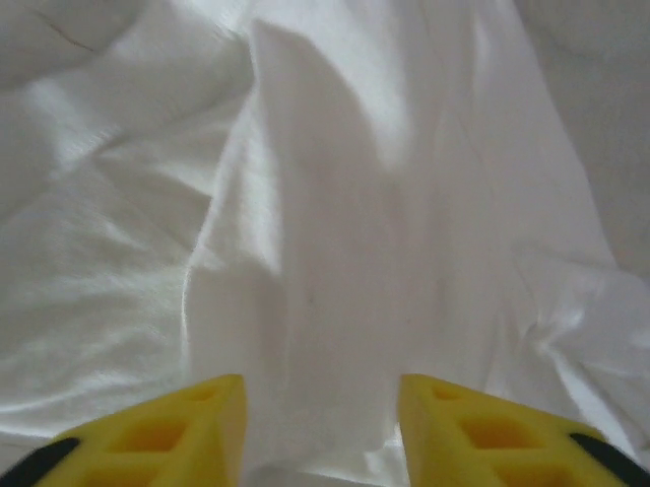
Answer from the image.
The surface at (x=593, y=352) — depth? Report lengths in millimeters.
~310 millimeters.
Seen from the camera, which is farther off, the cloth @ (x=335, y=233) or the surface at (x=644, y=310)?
The surface at (x=644, y=310).
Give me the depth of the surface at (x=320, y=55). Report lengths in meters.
~0.151 meters.
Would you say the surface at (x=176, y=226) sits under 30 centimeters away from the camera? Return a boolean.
True
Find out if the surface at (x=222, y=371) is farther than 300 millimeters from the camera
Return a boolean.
False
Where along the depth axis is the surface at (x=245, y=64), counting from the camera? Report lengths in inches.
~5.4 inches.
